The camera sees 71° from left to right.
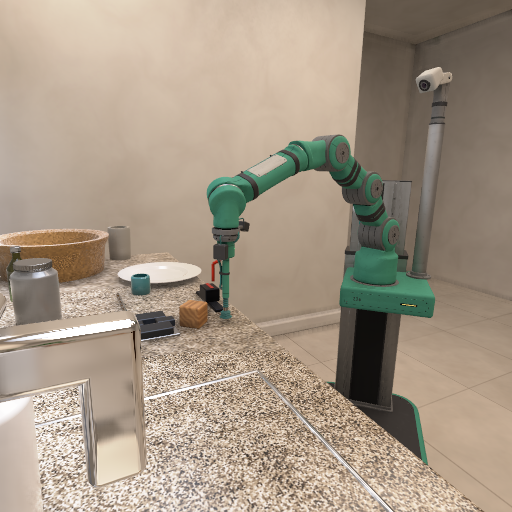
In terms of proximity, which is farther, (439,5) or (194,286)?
(439,5)

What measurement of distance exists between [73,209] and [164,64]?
103.4 centimetres

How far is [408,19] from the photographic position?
3.975 meters

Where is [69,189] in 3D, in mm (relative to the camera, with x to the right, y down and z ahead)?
(-1087, -387, 2098)

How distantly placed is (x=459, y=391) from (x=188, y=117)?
241.9 cm

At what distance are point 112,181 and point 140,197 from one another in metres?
0.188

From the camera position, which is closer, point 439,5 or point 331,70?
point 331,70

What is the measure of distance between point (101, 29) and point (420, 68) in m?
4.176

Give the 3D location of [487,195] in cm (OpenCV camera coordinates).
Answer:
(260.2, -68.0, 404.8)

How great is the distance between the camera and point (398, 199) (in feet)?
4.670

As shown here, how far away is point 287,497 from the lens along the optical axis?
1.407 feet

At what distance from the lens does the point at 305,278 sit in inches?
118.56

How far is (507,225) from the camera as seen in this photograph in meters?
3.886

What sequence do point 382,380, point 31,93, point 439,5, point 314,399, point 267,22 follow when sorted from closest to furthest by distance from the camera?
point 314,399, point 382,380, point 31,93, point 267,22, point 439,5

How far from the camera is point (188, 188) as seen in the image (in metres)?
2.412

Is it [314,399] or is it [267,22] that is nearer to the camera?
[314,399]

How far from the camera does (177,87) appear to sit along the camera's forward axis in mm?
2252

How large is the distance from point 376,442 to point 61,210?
2121mm

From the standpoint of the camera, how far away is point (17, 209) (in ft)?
6.575

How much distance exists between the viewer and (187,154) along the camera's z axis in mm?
2364

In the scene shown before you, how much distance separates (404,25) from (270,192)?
3.051 m

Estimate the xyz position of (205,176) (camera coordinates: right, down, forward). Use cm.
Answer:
(-34.3, -54.0, 244.8)

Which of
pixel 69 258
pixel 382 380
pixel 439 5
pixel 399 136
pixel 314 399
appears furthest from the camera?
pixel 399 136
